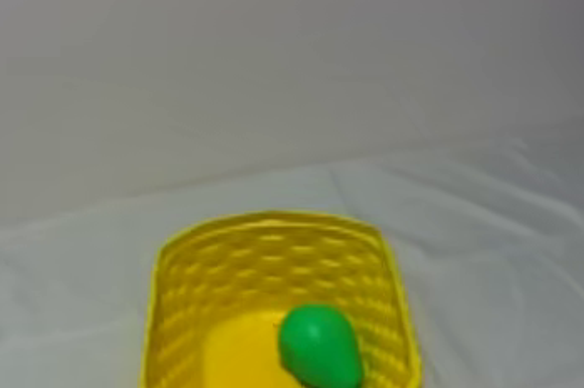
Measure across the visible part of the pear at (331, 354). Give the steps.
Actual size ≈ 6.4 cm
Endpoints: (280, 357), (360, 353)
Apparent size = √((360 − 280)² + (357 − 353)²) = 80 px
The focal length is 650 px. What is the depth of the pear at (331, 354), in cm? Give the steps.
Distance from the camera = focal length × actual size ÷ apparent size = 650 × 6.4 ÷ 80 = 52.0 cm
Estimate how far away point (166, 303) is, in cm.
47.8
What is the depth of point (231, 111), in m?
0.680
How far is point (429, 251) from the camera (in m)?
0.637
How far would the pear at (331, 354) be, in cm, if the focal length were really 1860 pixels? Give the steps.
Distance from the camera = focal length × actual size ÷ apparent size = 1860 × 6.4 ÷ 80 = 148.8 cm
